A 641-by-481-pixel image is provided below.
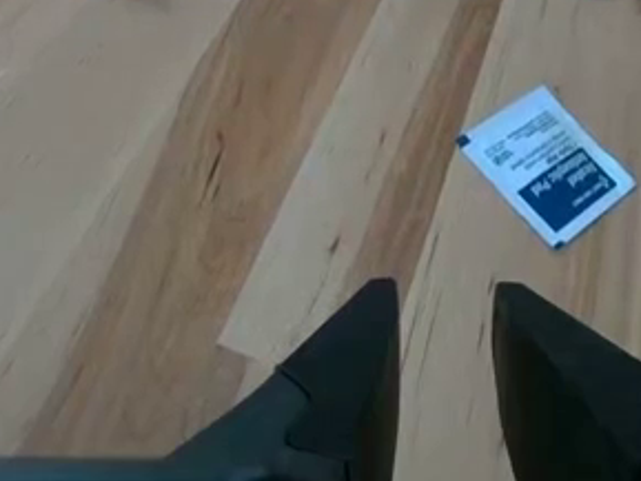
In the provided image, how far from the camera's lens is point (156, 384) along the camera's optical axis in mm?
184

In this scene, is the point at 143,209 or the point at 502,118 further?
the point at 502,118

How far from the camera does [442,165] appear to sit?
9.22 inches

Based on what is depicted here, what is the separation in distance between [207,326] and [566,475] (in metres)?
0.130

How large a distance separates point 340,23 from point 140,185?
0.315ft

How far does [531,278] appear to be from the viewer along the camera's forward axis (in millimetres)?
221

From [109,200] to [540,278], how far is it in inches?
5.11

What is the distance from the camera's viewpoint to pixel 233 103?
0.228 metres

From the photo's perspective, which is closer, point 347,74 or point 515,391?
point 515,391

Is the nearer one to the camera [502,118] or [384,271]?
[384,271]

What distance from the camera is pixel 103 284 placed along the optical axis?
193 millimetres

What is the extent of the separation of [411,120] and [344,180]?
3.6 centimetres

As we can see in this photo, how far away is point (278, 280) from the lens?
0.203 m

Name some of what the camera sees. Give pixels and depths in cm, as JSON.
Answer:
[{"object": "square packet", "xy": [546, 165], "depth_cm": 24.3}]

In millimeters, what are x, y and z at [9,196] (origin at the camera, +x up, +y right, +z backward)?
(12, -82, -199)

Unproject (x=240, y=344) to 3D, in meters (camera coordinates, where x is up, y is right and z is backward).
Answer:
(-0.027, -0.020, -0.193)

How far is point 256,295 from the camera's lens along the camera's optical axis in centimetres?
20.0

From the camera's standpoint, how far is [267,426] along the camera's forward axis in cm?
6.4
